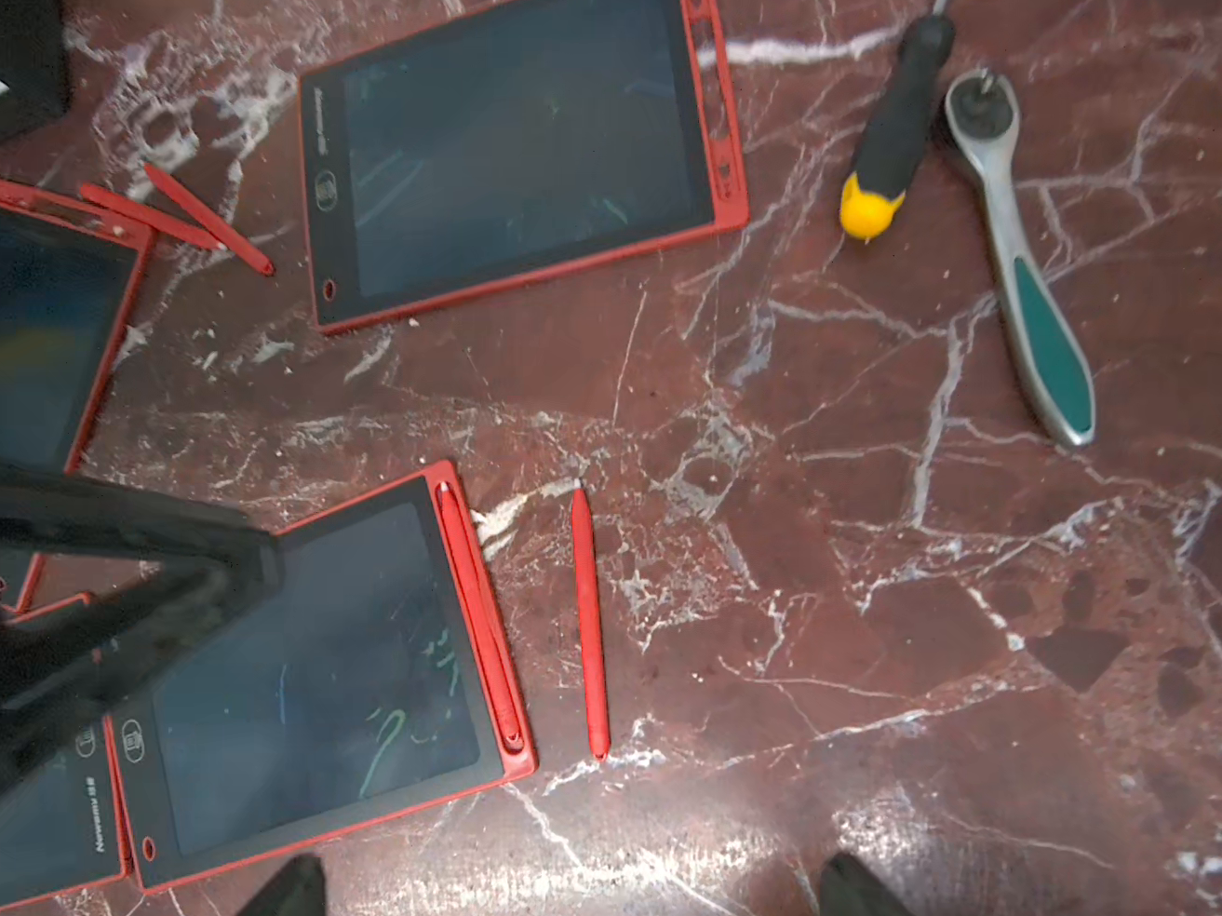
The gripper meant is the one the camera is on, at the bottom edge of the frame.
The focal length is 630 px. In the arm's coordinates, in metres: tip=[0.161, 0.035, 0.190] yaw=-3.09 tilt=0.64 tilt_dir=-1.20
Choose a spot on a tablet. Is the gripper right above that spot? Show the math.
Tablet: pixel (342, 713)
Where the gripper would land: (665, 714)
Gap right in the image ~ -0.156 m
Gap up in the image ~ -0.005 m
Image right, in the arm's axes = (cos(yaw), sin(yaw)) = (cos(-3.09), sin(-3.09)) = (-0.999, -0.052)
Image up, in the arm's axes = (-sin(yaw), cos(yaw)) = (0.052, -0.999)
Move = gap right * image right + gap up * image up = -0.156 * (-0.999, -0.052) + (-0.005) * (0.052, -0.999) = (0.156, 0.013) m
New position = tip + move = (0.161, 0.035) + (0.156, 0.013) = (0.317, 0.048) m
Distance to move = sqrt(0.156**2 + 0.013**2) = 0.157 m
Lined up (within 0.02 m)? 0.157 >= 0.02, so no
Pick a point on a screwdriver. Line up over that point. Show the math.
Screwdriver: pixel (894, 135)
Where the gripper would land: (665, 714)
Gap right in the image ~ 0.098 m
Gap up in the image ~ 0.220 m
Image right, in the arm's axes = (cos(yaw), sin(yaw)) = (cos(-3.09), sin(-3.09)) = (-0.999, -0.052)
Image up, in the arm's axes = (-sin(yaw), cos(yaw)) = (0.052, -0.999)
Move = gap right * image right + gap up * image up = 0.098 * (-0.999, -0.052) + 0.220 * (0.052, -0.999) = (-0.086, -0.225) m
New position = tip + move = (0.161, 0.035) + (-0.086, -0.225) = (0.075, -0.190) m
Distance to move = sqrt((-0.086)**2 + (-0.225)**2) = 0.241 m
Lined up before moving (within 0.02 m)? 0.241 >= 0.02, so no
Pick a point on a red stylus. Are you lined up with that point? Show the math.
Red stylus: pixel (578, 504)
Where the gripper would land: (665, 714)
Gap right in the image ~ -0.039 m
Gap up in the image ~ 0.088 m
Image right, in the arm's axes = (cos(yaw), sin(yaw)) = (cos(-3.09), sin(-3.09)) = (-0.999, -0.052)
Image up, in the arm's axes = (-sin(yaw), cos(yaw)) = (0.052, -0.999)
Move = gap right * image right + gap up * image up = -0.039 * (-0.999, -0.052) + 0.088 * (0.052, -0.999) = (0.044, -0.086) m
New position = tip + move = (0.161, 0.035) + (0.044, -0.086) = (0.205, -0.051) m
Distance to move = sqrt(0.044**2 + (-0.086)**2) = 0.097 m
Lined up (within 0.02 m)? 0.097 >= 0.02, so no
